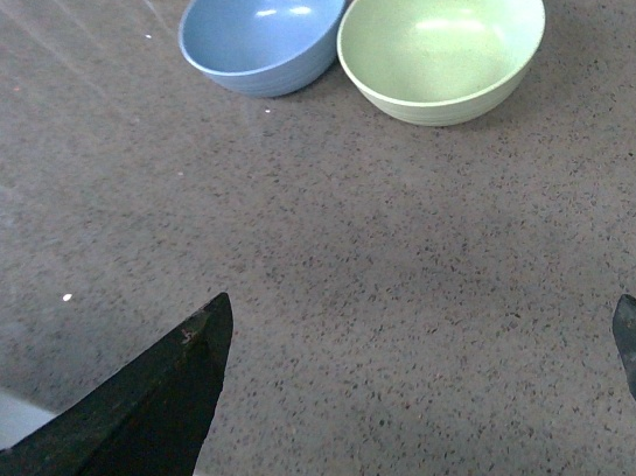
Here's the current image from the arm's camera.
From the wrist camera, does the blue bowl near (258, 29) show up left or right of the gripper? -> I'm going with left.
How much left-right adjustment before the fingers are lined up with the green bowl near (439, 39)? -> My estimate is 1.6 inches right.
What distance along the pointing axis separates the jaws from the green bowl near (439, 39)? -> Estimated 11.9 inches.
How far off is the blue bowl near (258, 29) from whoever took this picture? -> Roughly 15.9 inches from the viewpoint.
